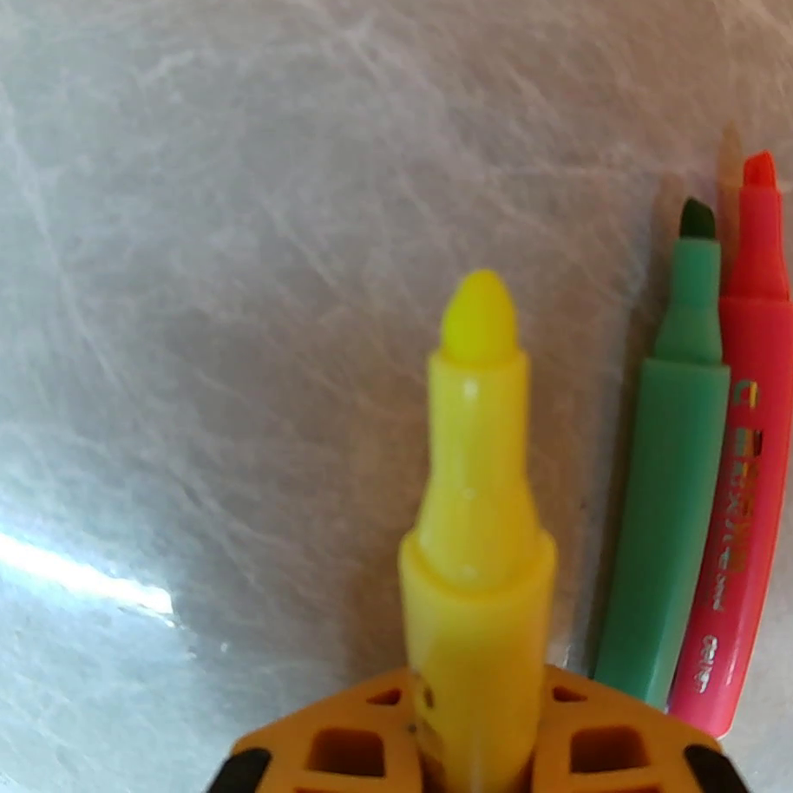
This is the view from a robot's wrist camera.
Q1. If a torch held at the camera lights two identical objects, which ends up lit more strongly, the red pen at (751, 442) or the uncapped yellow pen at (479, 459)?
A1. The uncapped yellow pen

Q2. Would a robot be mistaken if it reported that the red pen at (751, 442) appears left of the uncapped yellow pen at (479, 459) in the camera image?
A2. Yes

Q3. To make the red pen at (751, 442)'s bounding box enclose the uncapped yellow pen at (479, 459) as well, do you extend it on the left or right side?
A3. Left

